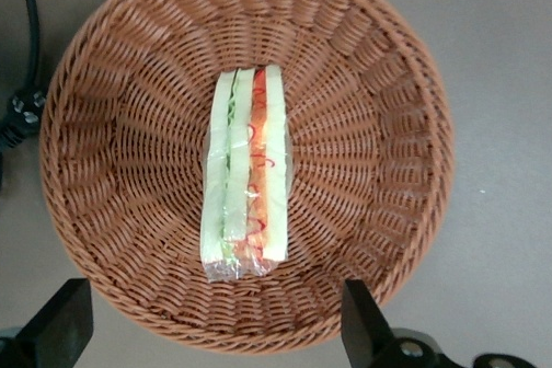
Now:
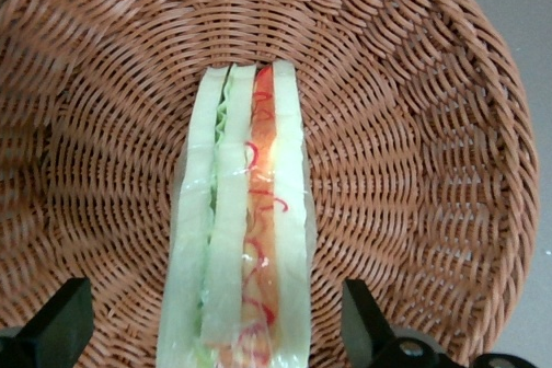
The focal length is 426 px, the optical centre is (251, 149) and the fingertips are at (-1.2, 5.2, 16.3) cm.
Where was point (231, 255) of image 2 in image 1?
[239, 193]
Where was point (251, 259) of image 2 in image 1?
[252, 195]
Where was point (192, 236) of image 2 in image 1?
[216, 183]
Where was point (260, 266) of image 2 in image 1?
[257, 198]
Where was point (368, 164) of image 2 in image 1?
[339, 133]
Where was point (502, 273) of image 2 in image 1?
[428, 203]
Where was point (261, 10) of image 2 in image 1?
[256, 27]
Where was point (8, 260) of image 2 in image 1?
[96, 210]
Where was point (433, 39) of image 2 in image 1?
[376, 43]
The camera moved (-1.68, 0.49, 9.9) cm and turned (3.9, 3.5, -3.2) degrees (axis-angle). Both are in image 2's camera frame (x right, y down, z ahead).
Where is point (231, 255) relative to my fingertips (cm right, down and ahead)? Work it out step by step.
Match in image 1: (239, 193)
Lens distortion: small
Corrected for the turn = (239, 193) rotated by (-3.9, -3.5, 3.2) degrees = (209, 221)
Parallax in y = 221 - 255 = -34 px
Pixels from centre = 221 - 149 = 72 px
Depth = (focal length * move down - pixels from centre * move ahead) / parallax = (426 * 0.49 - 72 * 9.9) / (-34) = (208.74 - 712.8) / (-34) = -504.06 / (-34) = 14.8 cm
Right of the camera = (x - centre x) * depth / focal length = (231 - 251) * 14.8 / 426 = -0.7 cm
Down from the camera = (y - centre y) * depth / focal length = (255 - 149) * 14.8 / 426 = 3.7 cm
Offset = (right, down, depth) - fingertips = (-0.7, 3.7, 14.8) - (-1.2, 5.2, 16.3) = (0.5, -1.5, -1.5) cm
Would closing now pinch that exact spot? maybe
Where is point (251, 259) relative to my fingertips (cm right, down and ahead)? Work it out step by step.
Match in image 1: (252, 195)
Lens distortion: small
Corrected for the turn = (252, 195) rotated by (-3.9, -3.5, 3.2) degrees = (222, 224)
Parallax in y = 224 - 259 = -35 px
Pixels from centre = 224 - 149 = 75 px
Depth = (focal length * move down - pixels from centre * move ahead) / parallax = (426 * 0.49 - 75 * 9.9) / (-35) = (208.74 - 742.5) / (-35) = -533.76 / (-35) = 15.3 cm
Right of the camera = (x - centre x) * depth / focal length = (251 - 251) * 15.3 / 426 = 0.0 cm
Down from the camera = (y - centre y) * depth / focal length = (259 - 149) * 15.3 / 426 = 4.0 cm
Offset = (right, down, depth) - fingertips = (0.0, 4.0, 15.3) - (-1.2, 5.2, 16.3) = (1.2, -1.2, -1.0) cm
Would closing now pinch that exact spot? maybe
